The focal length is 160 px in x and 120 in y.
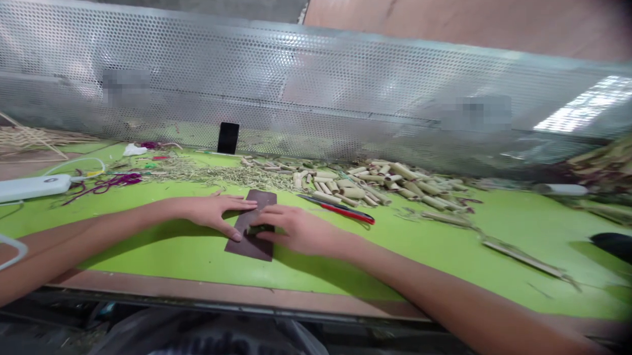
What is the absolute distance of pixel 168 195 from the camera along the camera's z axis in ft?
0.904

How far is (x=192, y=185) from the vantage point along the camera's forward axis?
33.9cm

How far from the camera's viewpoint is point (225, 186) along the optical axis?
15.11 inches

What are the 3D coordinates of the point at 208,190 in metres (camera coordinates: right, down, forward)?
(-0.257, 0.045, 0.345)

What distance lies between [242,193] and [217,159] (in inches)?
10.35

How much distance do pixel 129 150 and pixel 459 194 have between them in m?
1.144

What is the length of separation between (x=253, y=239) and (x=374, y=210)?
347mm

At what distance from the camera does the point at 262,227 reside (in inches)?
11.00

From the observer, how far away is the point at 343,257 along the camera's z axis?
25.4 cm

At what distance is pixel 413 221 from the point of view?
1.735 ft

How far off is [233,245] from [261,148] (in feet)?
2.209

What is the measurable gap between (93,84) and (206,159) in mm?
615

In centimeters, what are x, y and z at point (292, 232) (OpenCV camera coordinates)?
(-3.3, 10.9, 25.0)

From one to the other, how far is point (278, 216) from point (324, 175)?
1.144 ft

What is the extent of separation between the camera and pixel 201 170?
41.2cm

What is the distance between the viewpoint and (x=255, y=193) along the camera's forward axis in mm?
401

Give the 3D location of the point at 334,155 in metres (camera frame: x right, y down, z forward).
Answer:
(0.078, -0.140, 0.887)

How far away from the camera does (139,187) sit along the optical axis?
256 millimetres
